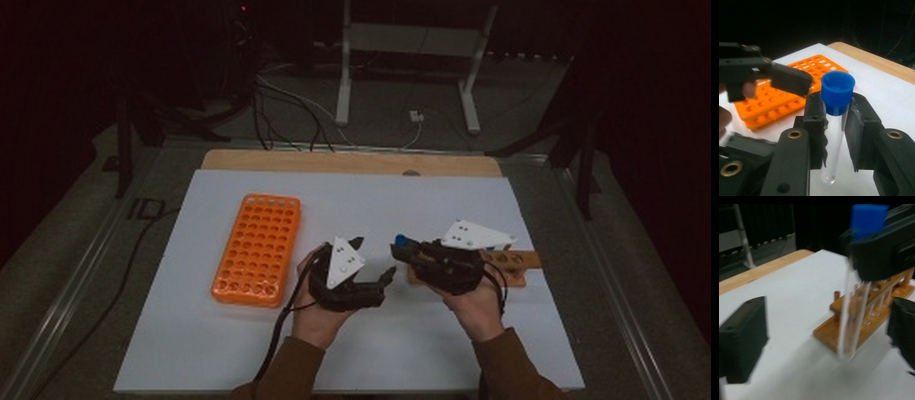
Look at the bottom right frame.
The tube at (852, 314) further away than the point at (738, 362)? -> Yep.
Is the point at (754, 214) more distant from the camera than 300 centimetres? -> Nope.
I'd like the distance from the camera to the point at (825, 380). Give it in cm. Round it. Say it as you would aloud. -> Twenty-four centimetres.
Not the pixel distance, the real one: how far is the point at (824, 308) from the tube at (852, 314), in cm? Round it. Say it as you would aloud. -> Twenty-three centimetres.
Give me the depth of the point at (728, 312). Give it in cm. Round it. Say it as you would aloud. -> Thirty-five centimetres.
